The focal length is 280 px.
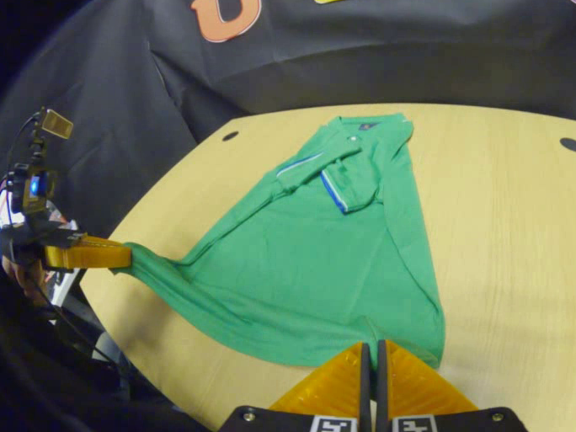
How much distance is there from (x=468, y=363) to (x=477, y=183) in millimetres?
258

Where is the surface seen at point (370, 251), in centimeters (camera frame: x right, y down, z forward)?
(8.8, 4.3, 27.5)

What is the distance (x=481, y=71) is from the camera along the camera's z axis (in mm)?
391

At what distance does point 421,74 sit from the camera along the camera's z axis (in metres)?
0.49

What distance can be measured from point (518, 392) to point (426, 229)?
0.21 metres

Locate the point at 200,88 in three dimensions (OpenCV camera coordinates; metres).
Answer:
(-0.361, -0.514, 0.853)

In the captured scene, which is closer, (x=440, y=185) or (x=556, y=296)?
(x=556, y=296)

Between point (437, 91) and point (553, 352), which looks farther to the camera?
point (437, 91)

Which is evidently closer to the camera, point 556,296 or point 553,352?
point 553,352

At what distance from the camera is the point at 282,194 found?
1.339 ft

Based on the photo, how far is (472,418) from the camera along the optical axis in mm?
44

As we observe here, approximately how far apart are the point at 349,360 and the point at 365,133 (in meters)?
0.46

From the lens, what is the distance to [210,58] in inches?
28.63

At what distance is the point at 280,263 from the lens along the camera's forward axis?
31.4 cm

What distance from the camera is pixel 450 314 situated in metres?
0.18

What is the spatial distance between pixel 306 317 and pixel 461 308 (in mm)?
143

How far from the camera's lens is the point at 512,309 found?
0.517 ft

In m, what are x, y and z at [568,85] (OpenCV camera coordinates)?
(0.550, -0.356, 0.267)

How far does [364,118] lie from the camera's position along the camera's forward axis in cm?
53.5

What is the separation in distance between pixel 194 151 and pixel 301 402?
0.85 m

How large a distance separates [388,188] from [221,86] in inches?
29.89

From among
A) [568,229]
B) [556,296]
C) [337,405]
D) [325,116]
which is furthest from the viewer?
[325,116]

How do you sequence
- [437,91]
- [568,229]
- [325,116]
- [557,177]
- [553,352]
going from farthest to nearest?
[325,116]
[437,91]
[557,177]
[568,229]
[553,352]
